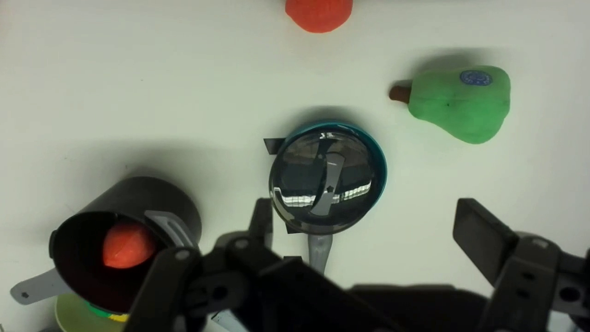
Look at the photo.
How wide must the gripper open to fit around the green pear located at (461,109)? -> 2.2 inches.
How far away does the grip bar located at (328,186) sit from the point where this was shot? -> 13.2 inches.
